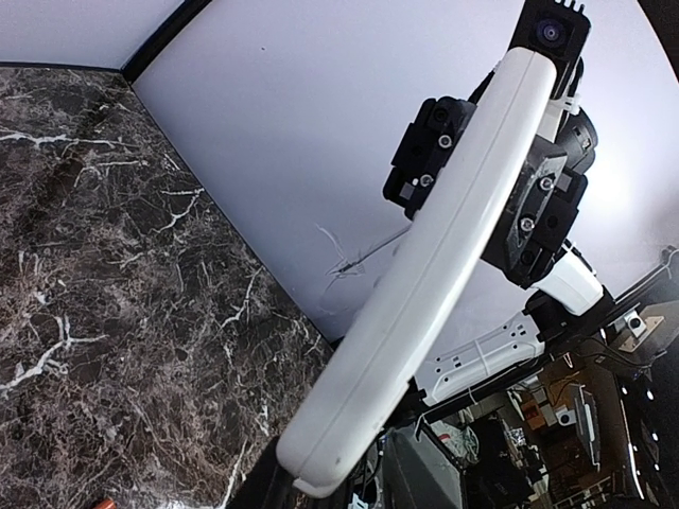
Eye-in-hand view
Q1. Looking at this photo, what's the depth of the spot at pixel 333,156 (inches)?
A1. Approximately 25.2 in.

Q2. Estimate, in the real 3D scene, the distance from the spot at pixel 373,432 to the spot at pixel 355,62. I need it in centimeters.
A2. Approximately 63.3 cm.

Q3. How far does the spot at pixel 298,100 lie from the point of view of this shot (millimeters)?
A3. Approximately 613 mm.

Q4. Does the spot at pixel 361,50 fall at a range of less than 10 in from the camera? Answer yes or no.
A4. No.

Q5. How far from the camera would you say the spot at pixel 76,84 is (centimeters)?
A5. Approximately 43.0 cm.

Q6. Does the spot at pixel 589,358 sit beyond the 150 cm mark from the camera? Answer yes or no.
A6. No.

